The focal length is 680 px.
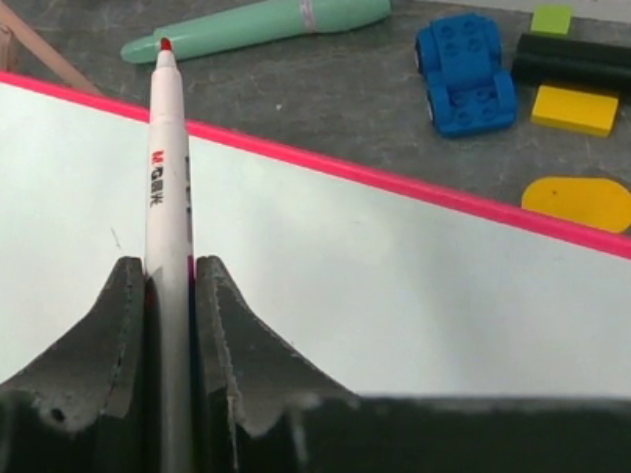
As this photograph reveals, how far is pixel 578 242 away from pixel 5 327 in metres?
0.324

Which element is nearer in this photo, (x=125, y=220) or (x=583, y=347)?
(x=583, y=347)

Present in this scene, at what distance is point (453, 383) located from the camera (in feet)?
0.920

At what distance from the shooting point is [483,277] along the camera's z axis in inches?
10.21

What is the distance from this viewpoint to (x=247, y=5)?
0.565 meters

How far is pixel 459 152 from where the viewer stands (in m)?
0.521

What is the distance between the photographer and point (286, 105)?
21.97 inches

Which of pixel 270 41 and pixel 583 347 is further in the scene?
pixel 270 41

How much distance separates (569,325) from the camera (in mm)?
254

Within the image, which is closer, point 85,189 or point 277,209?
point 277,209

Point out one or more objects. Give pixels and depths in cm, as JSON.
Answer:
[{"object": "white uncapped red marker", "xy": [164, 160], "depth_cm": 14.7}, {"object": "board", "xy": [397, 284], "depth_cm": 27.3}, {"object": "teal cylinder", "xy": [256, 19], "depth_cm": 55.8}]

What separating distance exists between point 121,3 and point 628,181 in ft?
1.508

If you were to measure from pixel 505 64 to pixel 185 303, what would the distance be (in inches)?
18.78

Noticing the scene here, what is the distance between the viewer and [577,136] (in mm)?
512

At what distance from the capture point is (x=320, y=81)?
562 millimetres

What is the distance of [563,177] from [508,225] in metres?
0.245

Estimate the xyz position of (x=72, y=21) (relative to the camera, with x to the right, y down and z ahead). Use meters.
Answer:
(-0.243, -0.217, 0.635)

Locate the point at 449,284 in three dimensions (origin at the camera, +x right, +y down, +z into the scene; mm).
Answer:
(47, 17, 265)
